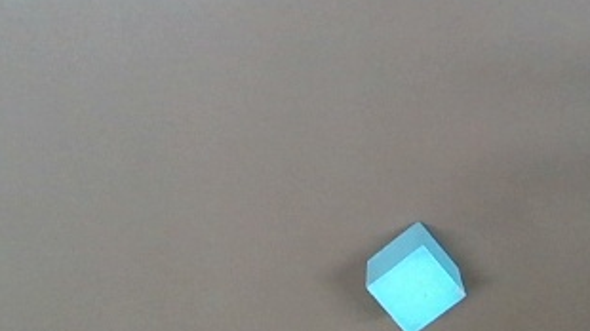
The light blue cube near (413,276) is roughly 7 cm across.
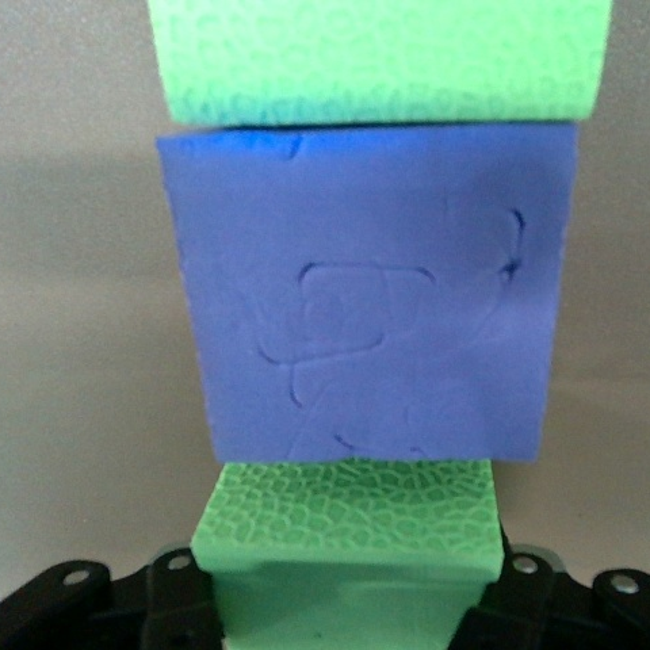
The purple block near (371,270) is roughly 5 cm across.
